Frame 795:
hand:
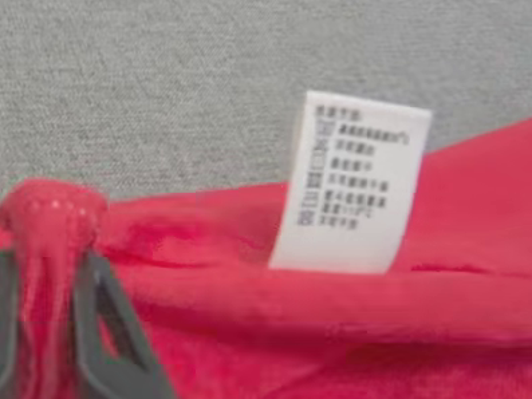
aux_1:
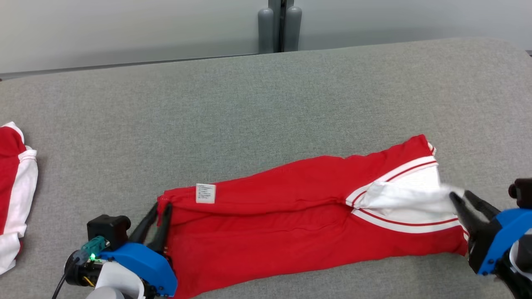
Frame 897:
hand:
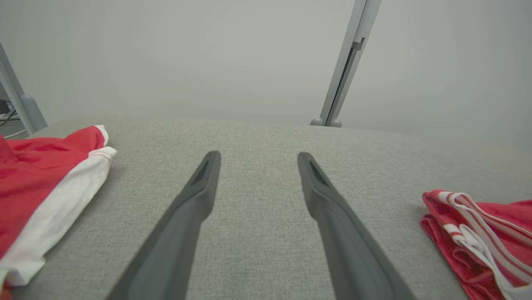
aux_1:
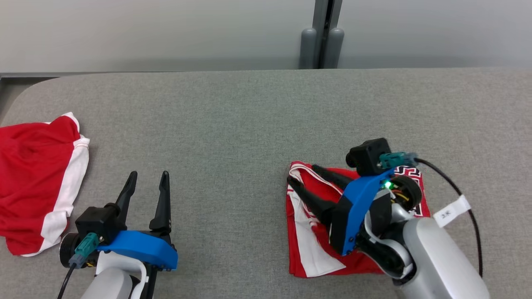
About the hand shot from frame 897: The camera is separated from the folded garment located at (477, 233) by 17.3 cm.
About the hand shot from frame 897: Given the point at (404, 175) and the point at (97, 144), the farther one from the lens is the point at (404, 175).
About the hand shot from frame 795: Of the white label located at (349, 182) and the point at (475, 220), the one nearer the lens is the white label located at (349, 182).
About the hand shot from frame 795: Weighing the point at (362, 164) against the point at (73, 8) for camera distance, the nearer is the point at (362, 164).
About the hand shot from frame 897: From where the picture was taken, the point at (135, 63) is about 59.1 cm away.
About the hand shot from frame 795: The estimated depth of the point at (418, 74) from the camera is 25.2 cm.
